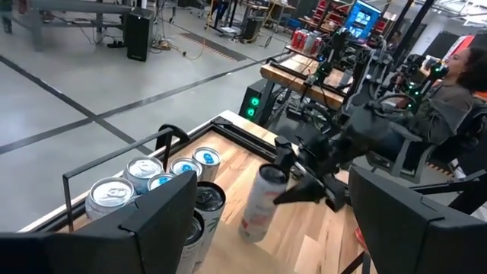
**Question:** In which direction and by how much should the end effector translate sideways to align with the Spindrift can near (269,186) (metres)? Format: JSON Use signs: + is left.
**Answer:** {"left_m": -0.030}

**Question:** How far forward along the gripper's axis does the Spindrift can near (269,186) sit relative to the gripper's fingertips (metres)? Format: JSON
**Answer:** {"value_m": 0.265}

